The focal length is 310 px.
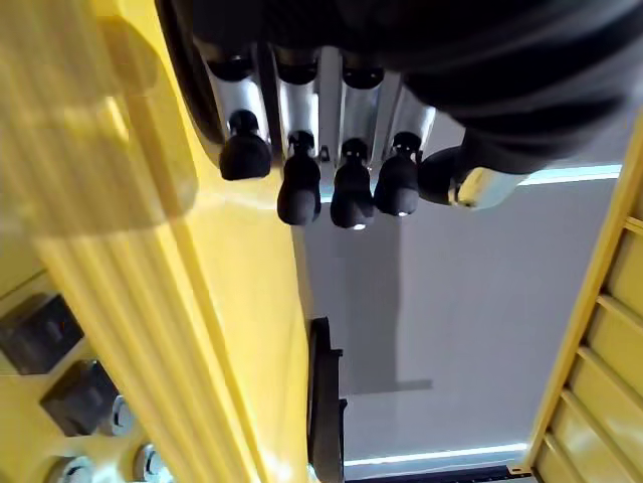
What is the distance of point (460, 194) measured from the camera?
0.300 ft

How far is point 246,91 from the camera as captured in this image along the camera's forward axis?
0.292 feet

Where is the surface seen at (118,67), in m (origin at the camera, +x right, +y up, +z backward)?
(-0.048, 0.044, -0.072)

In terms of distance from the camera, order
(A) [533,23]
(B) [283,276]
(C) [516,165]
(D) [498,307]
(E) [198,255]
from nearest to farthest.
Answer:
(A) [533,23], (C) [516,165], (E) [198,255], (B) [283,276], (D) [498,307]

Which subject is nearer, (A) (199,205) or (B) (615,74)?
(B) (615,74)

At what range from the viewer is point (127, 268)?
3.53 inches

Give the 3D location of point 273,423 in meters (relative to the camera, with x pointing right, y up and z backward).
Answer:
(-0.032, -0.096, -0.185)

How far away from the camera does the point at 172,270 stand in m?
0.091

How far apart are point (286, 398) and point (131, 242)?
0.640 ft

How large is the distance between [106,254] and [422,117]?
0.324 ft

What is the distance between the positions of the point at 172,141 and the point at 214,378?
0.264 feet

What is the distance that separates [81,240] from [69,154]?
0.91 inches

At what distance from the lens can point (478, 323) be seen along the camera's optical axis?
2.942 feet

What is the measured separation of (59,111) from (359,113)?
0.247 feet

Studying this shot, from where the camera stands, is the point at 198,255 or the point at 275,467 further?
the point at 275,467

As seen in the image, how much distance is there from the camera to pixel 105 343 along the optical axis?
0.103 m

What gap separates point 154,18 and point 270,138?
41mm

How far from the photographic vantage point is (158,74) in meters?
0.080

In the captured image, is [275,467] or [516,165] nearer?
[516,165]

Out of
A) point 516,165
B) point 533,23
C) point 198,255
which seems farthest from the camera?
point 198,255

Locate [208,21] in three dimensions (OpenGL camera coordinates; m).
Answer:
(-0.023, 0.046, -0.061)

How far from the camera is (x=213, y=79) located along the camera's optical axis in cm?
8.5

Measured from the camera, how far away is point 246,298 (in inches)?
5.85
